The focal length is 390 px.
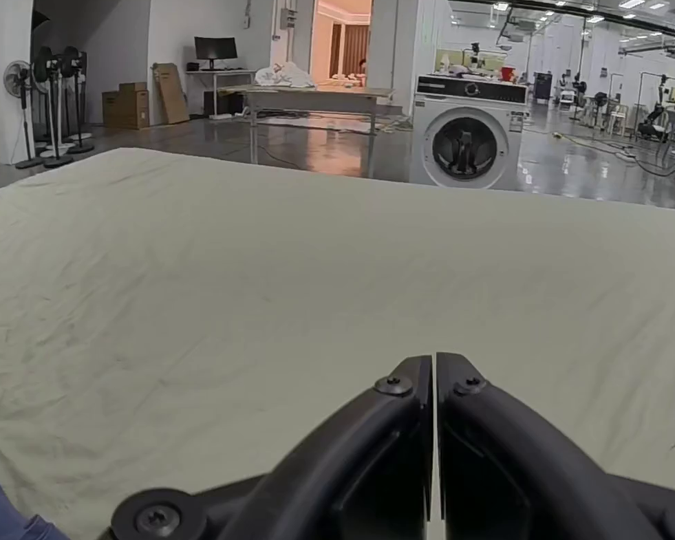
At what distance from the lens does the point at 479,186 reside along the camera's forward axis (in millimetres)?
1989

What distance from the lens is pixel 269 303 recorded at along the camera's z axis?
0.515 meters

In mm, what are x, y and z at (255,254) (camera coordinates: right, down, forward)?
(-133, -21, 632)

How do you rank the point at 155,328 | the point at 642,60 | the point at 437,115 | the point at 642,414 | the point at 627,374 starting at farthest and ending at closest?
the point at 642,60, the point at 437,115, the point at 155,328, the point at 627,374, the point at 642,414

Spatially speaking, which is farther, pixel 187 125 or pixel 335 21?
pixel 335 21

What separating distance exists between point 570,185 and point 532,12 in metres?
5.234

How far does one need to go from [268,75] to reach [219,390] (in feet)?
7.441

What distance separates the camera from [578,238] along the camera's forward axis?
66.2 centimetres

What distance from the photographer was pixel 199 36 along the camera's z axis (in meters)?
5.429

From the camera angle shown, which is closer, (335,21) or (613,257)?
(613,257)

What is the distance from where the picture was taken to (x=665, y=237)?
2.087 feet

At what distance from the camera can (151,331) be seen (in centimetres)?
45.3

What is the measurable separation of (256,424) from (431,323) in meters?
0.237

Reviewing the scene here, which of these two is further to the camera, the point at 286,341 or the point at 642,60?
the point at 642,60

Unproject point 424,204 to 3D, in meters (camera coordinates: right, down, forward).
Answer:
(0.191, -0.144, 0.844)

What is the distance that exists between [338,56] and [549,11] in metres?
4.317

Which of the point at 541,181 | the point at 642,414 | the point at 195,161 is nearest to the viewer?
the point at 642,414

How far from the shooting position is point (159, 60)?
495.6 cm

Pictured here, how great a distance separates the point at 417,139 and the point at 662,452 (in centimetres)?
194.5

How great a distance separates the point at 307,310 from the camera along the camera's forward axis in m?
0.501

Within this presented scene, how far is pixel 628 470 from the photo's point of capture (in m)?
0.246

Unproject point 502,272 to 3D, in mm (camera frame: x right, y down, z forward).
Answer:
(252, 9, 567)

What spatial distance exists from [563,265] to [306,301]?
0.415m
